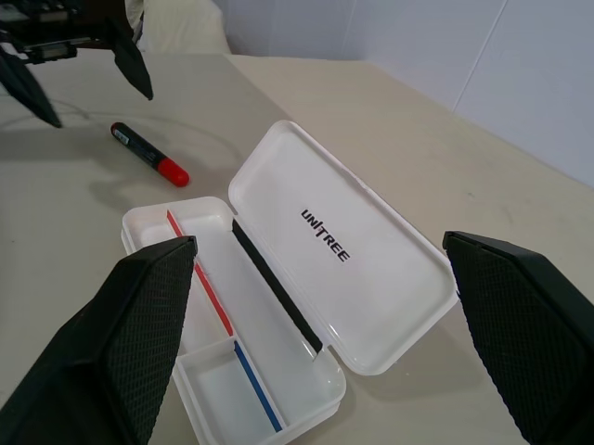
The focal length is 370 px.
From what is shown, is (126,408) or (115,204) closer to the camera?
(126,408)

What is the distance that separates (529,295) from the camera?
68mm

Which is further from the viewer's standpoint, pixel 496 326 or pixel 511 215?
pixel 511 215

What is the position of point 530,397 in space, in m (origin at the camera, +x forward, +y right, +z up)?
(0.067, 0.044, -0.032)

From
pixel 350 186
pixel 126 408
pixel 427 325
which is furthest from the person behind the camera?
pixel 350 186

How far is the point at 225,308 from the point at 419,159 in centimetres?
37.5

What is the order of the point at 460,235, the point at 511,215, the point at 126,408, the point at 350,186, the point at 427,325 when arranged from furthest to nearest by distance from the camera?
the point at 511,215 → the point at 350,186 → the point at 427,325 → the point at 460,235 → the point at 126,408

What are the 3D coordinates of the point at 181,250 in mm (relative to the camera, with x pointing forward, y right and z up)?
(89, -27, -7)

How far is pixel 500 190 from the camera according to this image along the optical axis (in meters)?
0.497

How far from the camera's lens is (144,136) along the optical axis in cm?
40.7

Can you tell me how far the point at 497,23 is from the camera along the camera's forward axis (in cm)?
62.1

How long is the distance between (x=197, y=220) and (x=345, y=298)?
0.490ft

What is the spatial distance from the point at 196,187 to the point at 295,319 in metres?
0.175

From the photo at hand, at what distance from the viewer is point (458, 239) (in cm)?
9.5

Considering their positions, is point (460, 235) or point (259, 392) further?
point (259, 392)

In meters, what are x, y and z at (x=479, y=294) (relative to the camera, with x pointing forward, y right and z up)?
(0.084, 0.044, -0.017)

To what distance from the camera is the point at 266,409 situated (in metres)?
0.209

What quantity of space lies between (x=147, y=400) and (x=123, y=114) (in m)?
0.434

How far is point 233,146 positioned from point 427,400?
0.327m

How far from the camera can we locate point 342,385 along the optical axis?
8.78 inches

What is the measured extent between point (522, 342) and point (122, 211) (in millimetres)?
311

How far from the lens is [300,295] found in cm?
26.6

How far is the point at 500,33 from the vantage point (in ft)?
2.037
